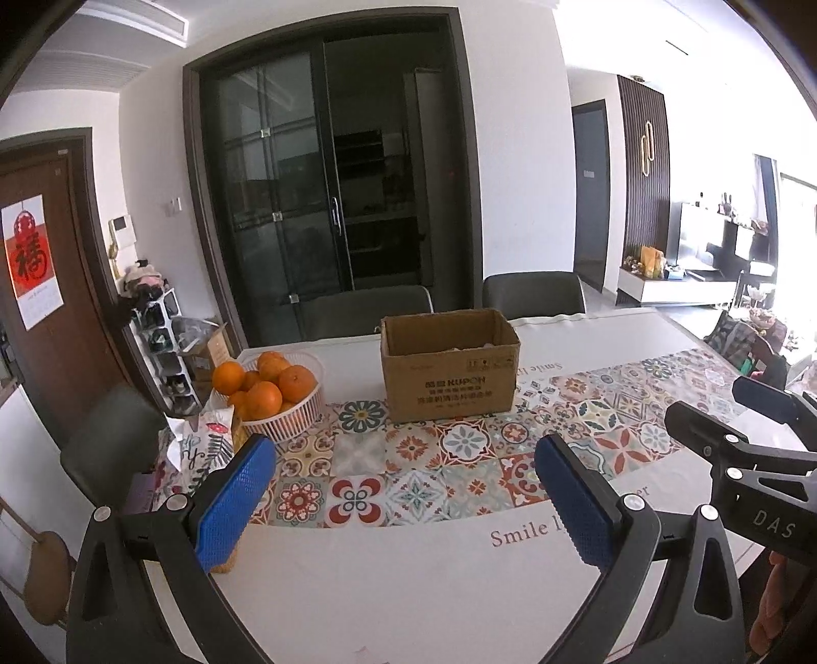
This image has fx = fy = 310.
Determine the physical width of the brown cardboard box.
[a] 14.5 cm
[b] 23.0 cm
Answer:
b
Which has the larger distance to the camera, the printed tissue pack or the brown cardboard box?
[a] the brown cardboard box
[b] the printed tissue pack
Answer:
a
